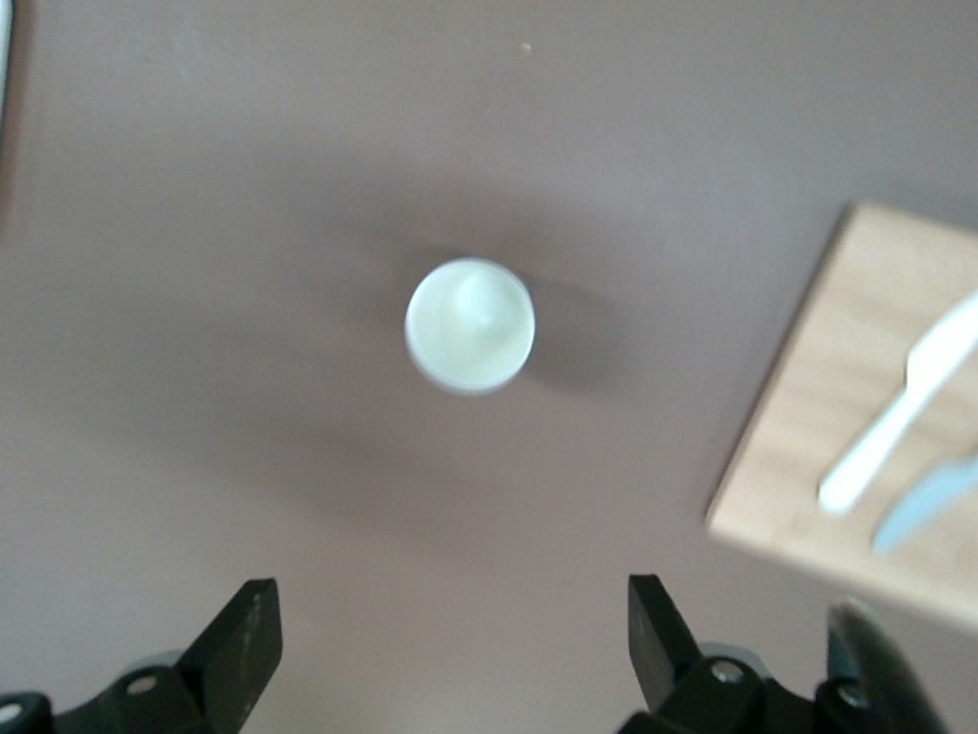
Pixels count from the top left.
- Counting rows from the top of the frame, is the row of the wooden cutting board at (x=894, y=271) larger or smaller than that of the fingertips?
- smaller
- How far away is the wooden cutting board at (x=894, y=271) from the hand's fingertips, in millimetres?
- around 352 mm
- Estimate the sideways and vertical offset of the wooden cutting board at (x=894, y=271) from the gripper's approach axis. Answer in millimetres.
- 264 mm to the right, then 97 mm up
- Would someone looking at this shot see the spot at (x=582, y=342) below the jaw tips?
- no
